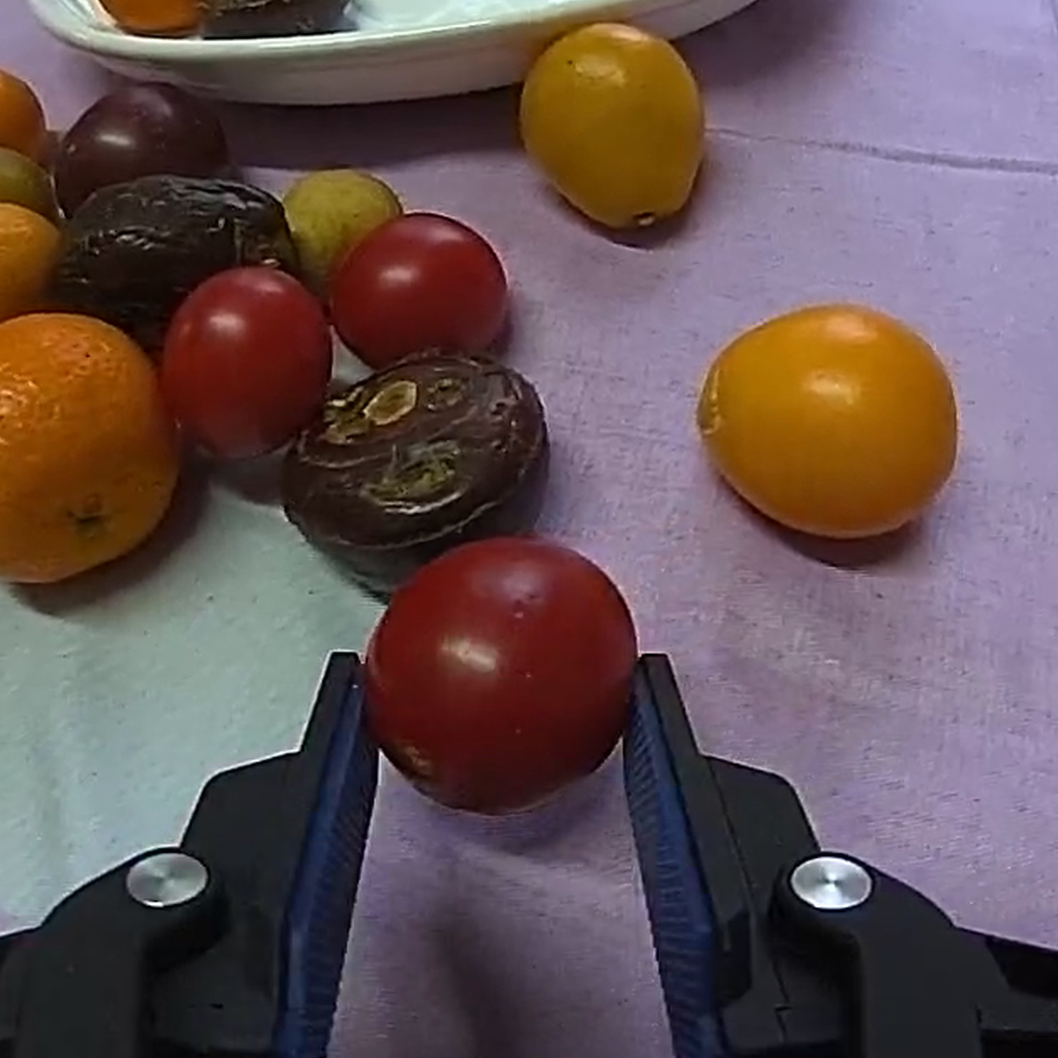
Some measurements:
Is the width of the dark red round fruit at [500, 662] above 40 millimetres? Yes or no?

no

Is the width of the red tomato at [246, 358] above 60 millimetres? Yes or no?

no

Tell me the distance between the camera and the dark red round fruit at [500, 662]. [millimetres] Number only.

102

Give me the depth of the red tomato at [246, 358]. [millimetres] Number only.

157

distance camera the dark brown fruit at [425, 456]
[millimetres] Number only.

150

